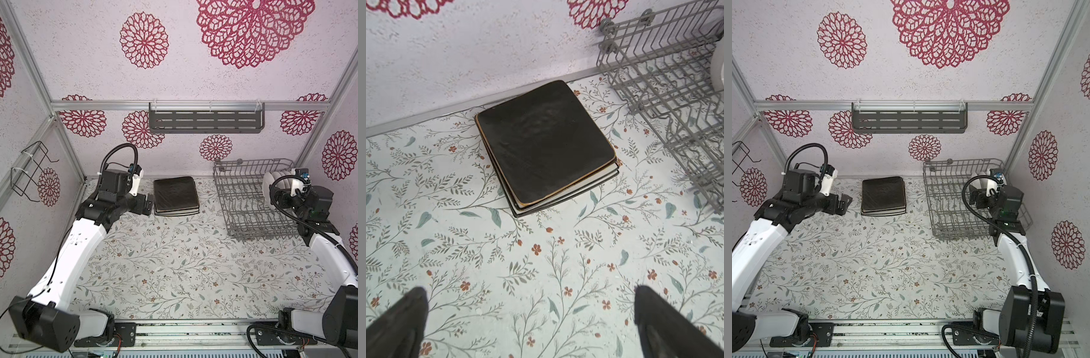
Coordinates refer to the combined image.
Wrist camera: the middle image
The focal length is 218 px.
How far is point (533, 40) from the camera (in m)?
0.481
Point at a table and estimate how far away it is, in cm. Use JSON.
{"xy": [545, 252], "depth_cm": 38.0}
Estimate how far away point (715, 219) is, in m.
0.411
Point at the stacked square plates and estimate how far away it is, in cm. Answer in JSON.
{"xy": [545, 143], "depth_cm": 40.8}
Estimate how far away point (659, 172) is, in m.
0.449
